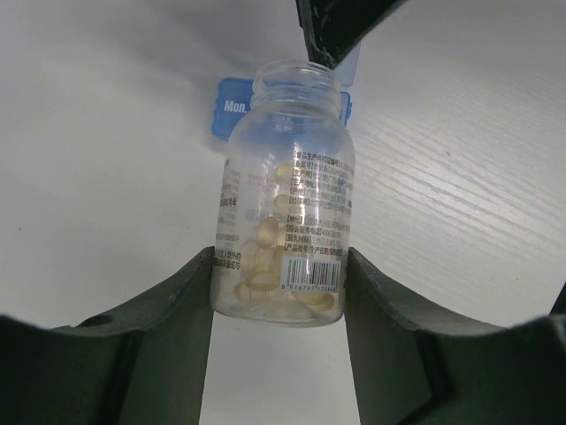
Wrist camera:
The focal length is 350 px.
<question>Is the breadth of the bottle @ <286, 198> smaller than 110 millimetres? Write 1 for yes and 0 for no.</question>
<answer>1</answer>
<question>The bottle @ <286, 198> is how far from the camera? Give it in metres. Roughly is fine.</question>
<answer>roughly 0.12 metres</answer>
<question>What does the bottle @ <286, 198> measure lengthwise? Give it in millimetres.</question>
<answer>roughly 93 millimetres</answer>
